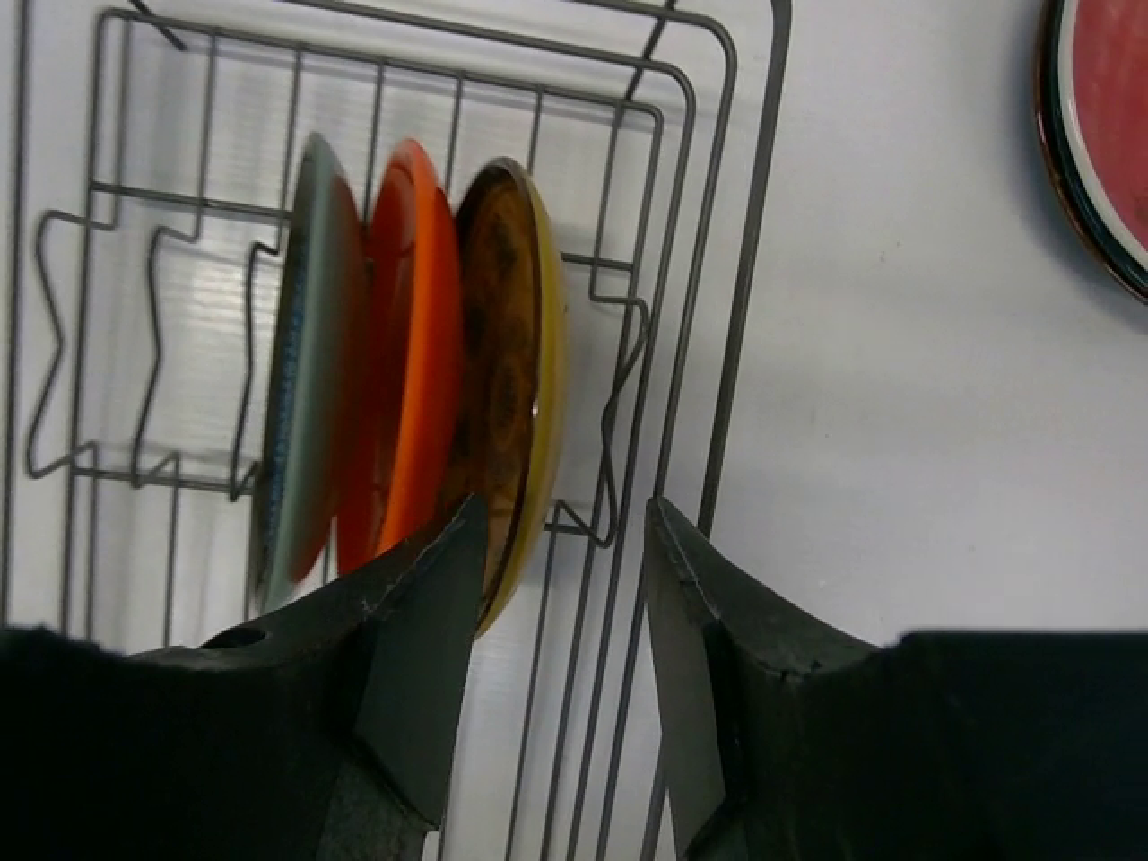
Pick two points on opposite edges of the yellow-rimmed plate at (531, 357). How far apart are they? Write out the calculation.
Physical span ≈ 12.3 cm
Opposite edges: (487, 631), (521, 166)
Apparent span = √((521 - 487)² + (631 - 166)²) = 466 px
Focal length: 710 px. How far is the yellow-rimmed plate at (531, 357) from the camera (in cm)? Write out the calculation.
Depth = focal length × physical span / apparent span = 710 × 12.3 / 466 = 18.7 cm
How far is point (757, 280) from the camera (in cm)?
29.9
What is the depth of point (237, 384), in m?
0.29
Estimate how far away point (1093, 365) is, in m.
0.31
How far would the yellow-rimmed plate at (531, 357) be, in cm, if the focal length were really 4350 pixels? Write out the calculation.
Depth = focal length × physical span / apparent span = 4350 × 12.3 / 466 = 114.8 cm
